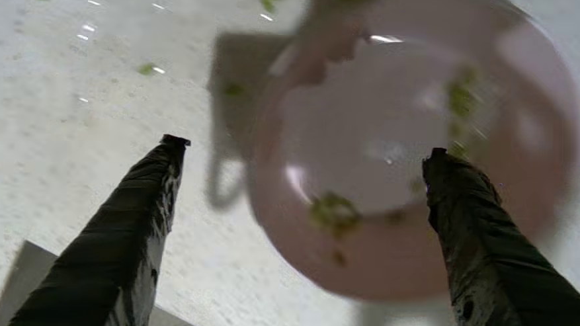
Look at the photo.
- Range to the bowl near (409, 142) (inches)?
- That's 7.9 in.
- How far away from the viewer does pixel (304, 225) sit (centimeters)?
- Pixel (304, 225) sits about 20.7 cm away.
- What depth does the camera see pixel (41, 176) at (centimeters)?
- 19.9 cm.
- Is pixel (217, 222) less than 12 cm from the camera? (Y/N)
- N.
